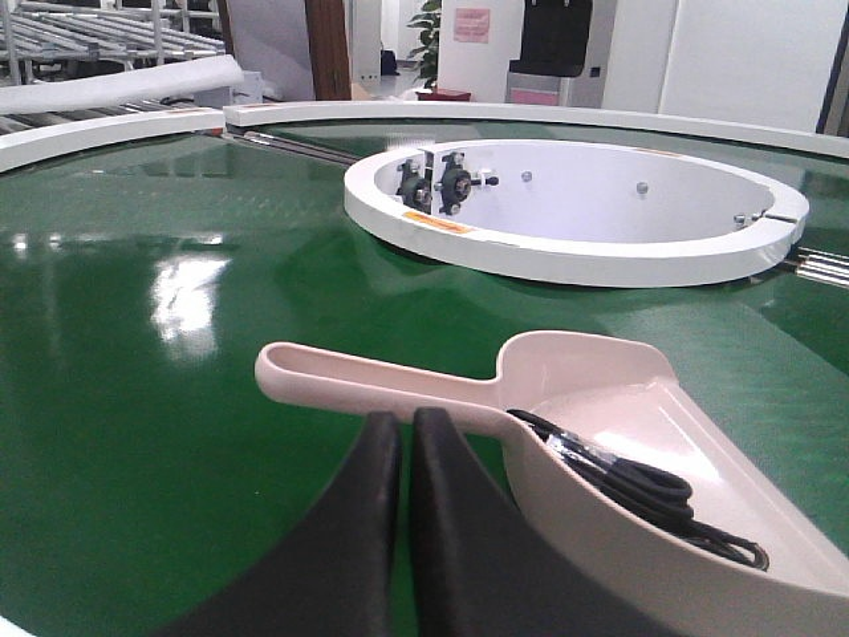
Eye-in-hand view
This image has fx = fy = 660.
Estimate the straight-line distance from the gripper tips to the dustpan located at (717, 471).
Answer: 32.7cm.
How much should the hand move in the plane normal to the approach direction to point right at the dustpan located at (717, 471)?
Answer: Right: 18.4cm, down: 16.7cm.
